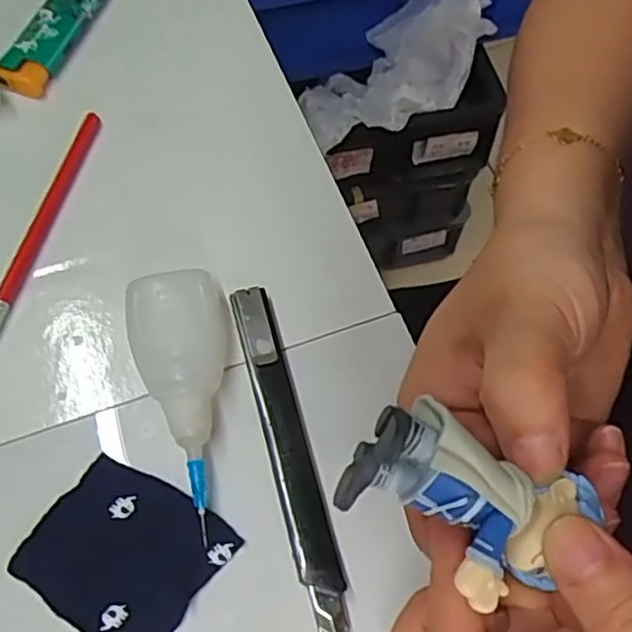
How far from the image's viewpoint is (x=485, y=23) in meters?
0.808

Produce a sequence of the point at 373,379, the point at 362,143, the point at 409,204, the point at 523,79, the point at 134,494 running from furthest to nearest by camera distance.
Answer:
1. the point at 409,204
2. the point at 362,143
3. the point at 523,79
4. the point at 373,379
5. the point at 134,494

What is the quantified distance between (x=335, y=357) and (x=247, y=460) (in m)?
0.055

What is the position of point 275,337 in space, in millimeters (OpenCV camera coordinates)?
(-16, 9, 279)

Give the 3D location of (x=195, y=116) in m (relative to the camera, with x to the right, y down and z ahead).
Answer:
(-0.058, -0.096, 0.337)

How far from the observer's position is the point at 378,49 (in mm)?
867

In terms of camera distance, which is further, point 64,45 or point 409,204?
point 409,204

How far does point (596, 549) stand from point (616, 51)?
22.5cm

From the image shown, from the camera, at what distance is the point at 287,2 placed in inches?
30.68

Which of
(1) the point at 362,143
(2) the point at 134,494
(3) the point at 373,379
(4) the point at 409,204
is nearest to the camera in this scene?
(2) the point at 134,494

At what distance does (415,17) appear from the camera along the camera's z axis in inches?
32.61

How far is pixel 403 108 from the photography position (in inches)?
33.89

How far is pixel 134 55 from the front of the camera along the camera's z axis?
348mm

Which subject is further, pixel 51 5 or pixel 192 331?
pixel 51 5

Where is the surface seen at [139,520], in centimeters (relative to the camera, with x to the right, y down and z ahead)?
(-6.4, 7.4, 24.6)

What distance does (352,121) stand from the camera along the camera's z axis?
2.769ft

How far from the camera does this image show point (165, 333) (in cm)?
25.7

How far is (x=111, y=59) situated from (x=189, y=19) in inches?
1.97

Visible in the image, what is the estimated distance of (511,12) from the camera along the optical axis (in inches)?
33.08

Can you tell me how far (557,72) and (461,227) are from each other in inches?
33.79

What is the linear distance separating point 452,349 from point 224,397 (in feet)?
0.362

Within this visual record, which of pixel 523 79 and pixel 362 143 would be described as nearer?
pixel 523 79

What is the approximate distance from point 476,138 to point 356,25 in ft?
0.710
